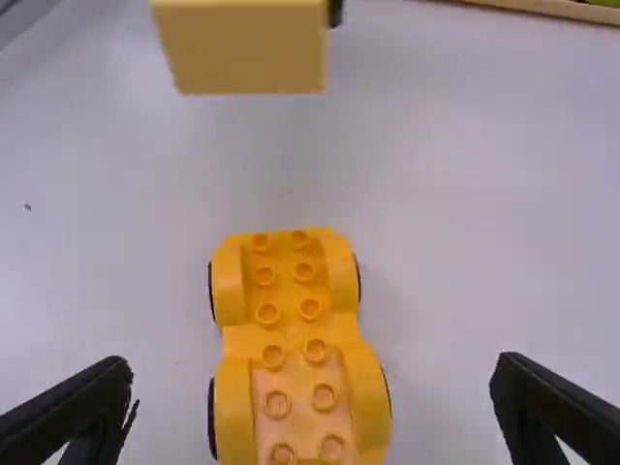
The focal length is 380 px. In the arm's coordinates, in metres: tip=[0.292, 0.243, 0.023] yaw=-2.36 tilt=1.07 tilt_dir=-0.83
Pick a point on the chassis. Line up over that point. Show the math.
Chassis: pixel (291, 339)
Where the gripper would land: (305, 407)
Offset right in the image ≈ -0.006 m
Offset up in the image ≈ 0.024 m
Image right, in the arm's axes = (cos(yaw), sin(yaw)) = (cos(-2.36), sin(-2.36)) = (-0.710, -0.704)
Image up, in the arm's axes = (-sin(yaw), cos(yaw)) = (0.704, -0.710)
Move = offset right × image right + offset up × image up = -0.006 × (-0.710, -0.704) + 0.024 × (0.704, -0.710) = (0.021, -0.013) m
New position = tip + move = (0.292, 0.243) + (0.021, -0.013) = (0.313, 0.230) m
Distance to move = √(0.021² + (-0.013)²) = 0.025 m
Lined up already (within 0.02 m)? 0.025 ≥ 0.02, so no
